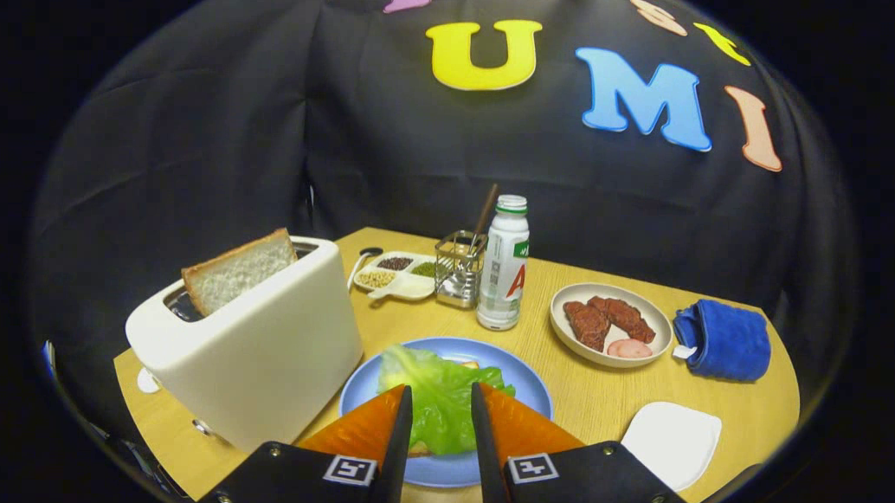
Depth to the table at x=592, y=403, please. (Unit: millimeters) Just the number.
262
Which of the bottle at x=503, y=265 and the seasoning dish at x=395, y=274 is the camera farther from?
seasoning dish
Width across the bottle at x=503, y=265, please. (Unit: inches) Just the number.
2.3
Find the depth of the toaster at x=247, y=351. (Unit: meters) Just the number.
0.155
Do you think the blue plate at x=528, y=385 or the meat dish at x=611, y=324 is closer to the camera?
blue plate
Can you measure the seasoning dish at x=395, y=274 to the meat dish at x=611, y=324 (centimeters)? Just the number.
42.3
